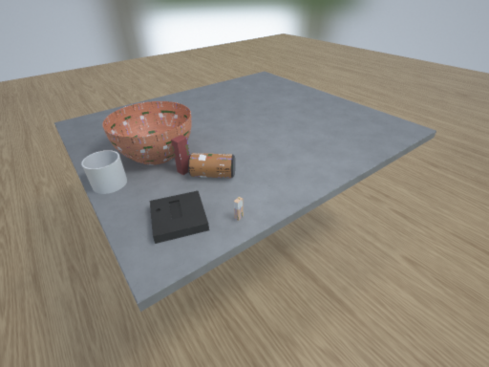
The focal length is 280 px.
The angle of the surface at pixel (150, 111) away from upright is 10 degrees.
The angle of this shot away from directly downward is 53 degrees.
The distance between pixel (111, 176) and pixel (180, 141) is 0.198 m.
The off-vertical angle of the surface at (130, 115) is 9 degrees.
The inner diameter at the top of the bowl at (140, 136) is 0.246 m.
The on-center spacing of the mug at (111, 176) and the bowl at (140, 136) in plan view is 0.177 m.
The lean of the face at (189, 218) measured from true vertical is 90 degrees.
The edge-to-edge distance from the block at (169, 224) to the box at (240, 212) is 0.064 m.
